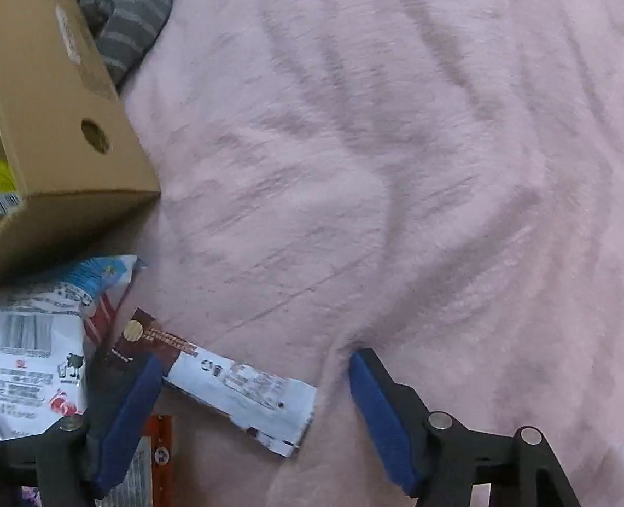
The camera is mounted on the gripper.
[request] In this picture, how far from the camera is the point at (294,347) (cm)?
[reply] 12.4
[request] If I'm looking through this camera, how far away is the slim wafer packet at (236,386) (cm)?
[reply] 11.2
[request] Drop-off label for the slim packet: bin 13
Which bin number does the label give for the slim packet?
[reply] The label says bin 13.
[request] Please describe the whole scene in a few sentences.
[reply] A dark gripper with blue pads is open above a soft, pale pink cloth. Several printed packets lie on the left, with a slim brown and white one between the gripper's fingers. A cardboard box with a round hole and a piece of grey striped fabric are at the upper left.
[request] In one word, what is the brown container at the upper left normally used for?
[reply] Storage
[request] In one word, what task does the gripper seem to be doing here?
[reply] Grasping
[request] Which has the larger depth value, the point at (354,324) or the point at (262,95)?
[reply] point at (262,95)
